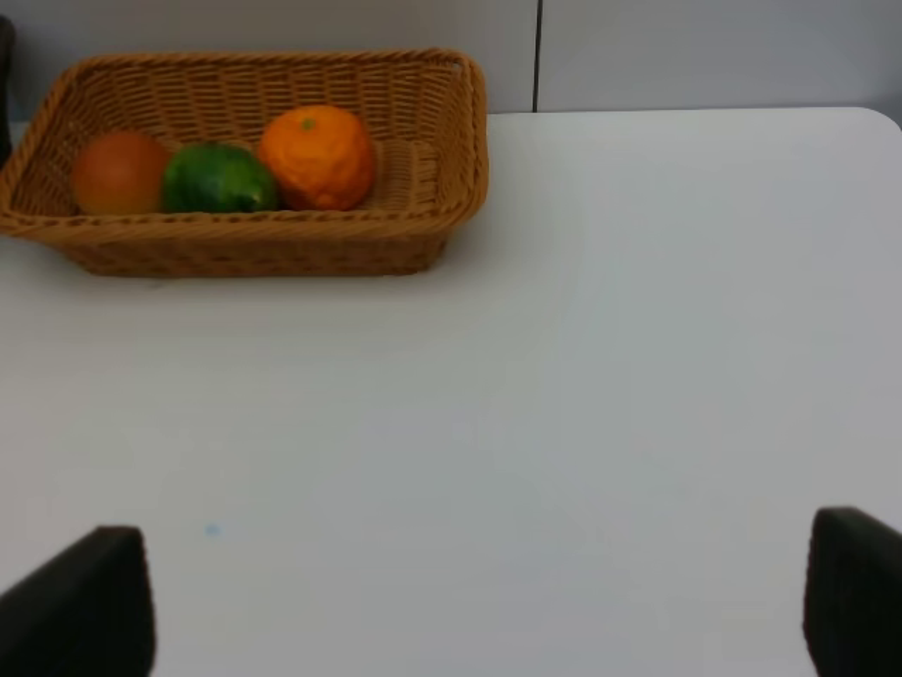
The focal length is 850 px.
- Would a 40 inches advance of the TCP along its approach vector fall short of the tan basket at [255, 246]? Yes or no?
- no
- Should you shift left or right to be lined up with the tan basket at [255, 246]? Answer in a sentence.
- For the tan basket at [255, 246], it's left.
